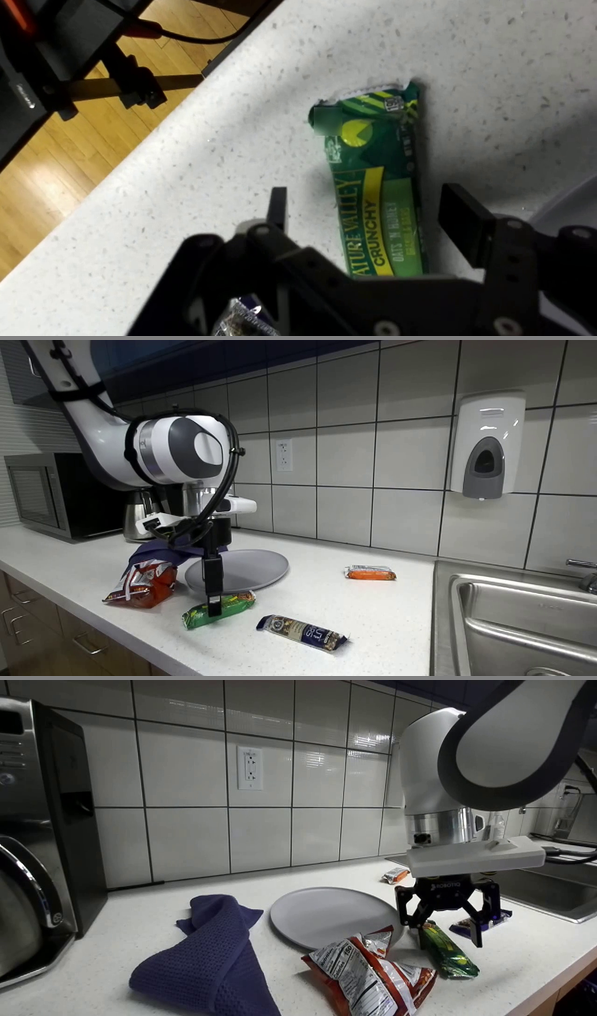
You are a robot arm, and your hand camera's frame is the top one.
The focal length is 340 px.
Question: Depth-wise, which is further back, the point at <471, 27> or the wooden floor at <69, 168>?
Answer: the wooden floor at <69, 168>

Question: Checking: how far is the green wrapper at <373, 187> from my camera right now? No need to be exact. Don't use digits.
Answer: sixteen centimetres

Question: Give me the depth of the point at <55, 73>. No need to be exact. Don't use digits.
Answer: twenty-nine centimetres

Question: Find the depth of the point at <419, 316>. No need to be exact. Don't use digits.
Answer: eight centimetres

Question: Okay, the point at <132, 171> versus the point at <484, 202>: which one's closer to the camera?
Answer: the point at <484, 202>

Question: I need to know: is the point at <278, 141> nearer the camera than the point at <103, 27> is?
Answer: yes

Question: Length of the straight line joining the green wrapper at <373, 187> and the wooden floor at <69, 168>? No need to be exact. Don't use digits.
Answer: one hundred fifty-eight centimetres

